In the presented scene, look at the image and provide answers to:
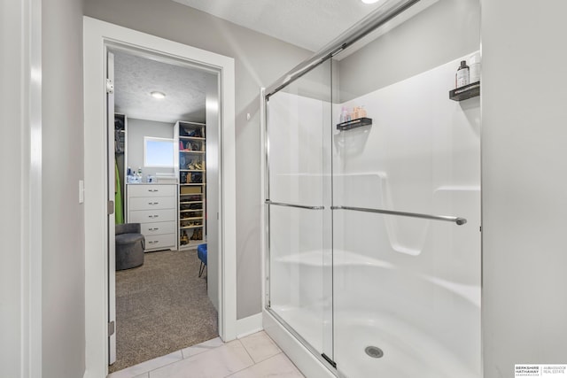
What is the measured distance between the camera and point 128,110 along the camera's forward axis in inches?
164

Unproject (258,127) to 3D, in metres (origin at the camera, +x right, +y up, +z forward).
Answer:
(-0.22, 0.54, 2.05)

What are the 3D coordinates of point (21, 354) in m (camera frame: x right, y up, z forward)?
(-0.69, -0.44, 0.63)

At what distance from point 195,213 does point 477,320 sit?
181 inches

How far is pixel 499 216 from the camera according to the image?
0.55m

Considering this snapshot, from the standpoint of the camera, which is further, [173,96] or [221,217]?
[173,96]

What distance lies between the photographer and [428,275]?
167 cm

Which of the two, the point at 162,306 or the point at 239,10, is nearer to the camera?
the point at 239,10

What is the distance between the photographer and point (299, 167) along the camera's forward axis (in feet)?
6.73

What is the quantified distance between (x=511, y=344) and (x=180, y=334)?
2159mm

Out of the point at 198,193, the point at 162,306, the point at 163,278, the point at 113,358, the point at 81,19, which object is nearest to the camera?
the point at 81,19

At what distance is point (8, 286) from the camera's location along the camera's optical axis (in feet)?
2.00

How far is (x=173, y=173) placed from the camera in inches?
200

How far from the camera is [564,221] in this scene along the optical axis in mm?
463

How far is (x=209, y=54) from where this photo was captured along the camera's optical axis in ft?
5.93

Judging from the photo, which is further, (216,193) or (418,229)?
(216,193)

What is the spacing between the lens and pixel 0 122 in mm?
604

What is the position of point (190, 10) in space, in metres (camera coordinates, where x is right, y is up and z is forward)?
(-0.68, 1.32, 1.75)

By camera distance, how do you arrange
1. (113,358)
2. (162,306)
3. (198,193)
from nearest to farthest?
(113,358) < (162,306) < (198,193)

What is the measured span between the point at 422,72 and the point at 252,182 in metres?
1.52

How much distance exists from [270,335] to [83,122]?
2.00m

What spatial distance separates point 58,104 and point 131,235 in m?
3.21

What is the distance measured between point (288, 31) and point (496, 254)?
2.17 m
